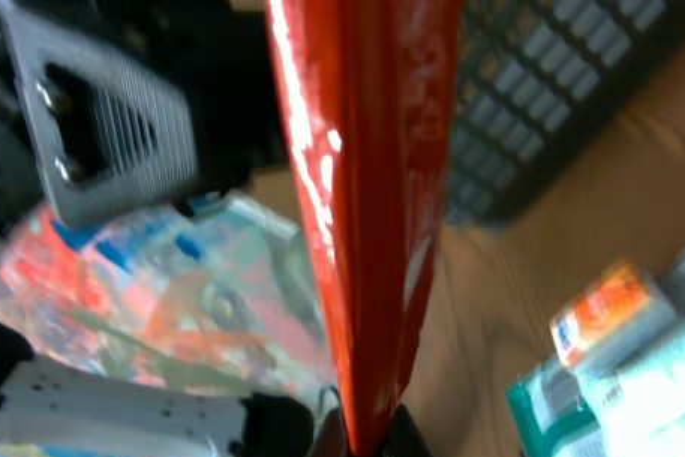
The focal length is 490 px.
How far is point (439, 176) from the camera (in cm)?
7.5
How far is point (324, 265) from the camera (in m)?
0.072
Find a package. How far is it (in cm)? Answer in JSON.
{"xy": [619, 313], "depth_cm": 31.0}
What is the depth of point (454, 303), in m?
0.559
